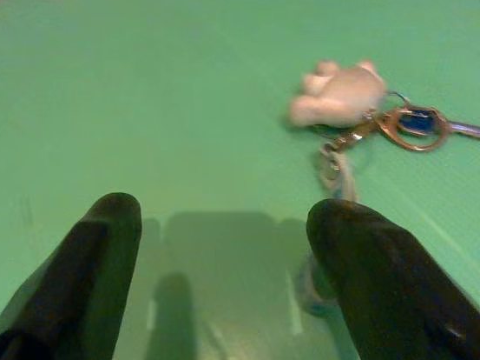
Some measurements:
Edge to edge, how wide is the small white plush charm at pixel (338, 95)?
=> 3 centimeters
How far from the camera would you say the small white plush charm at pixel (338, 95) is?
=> 15 centimeters
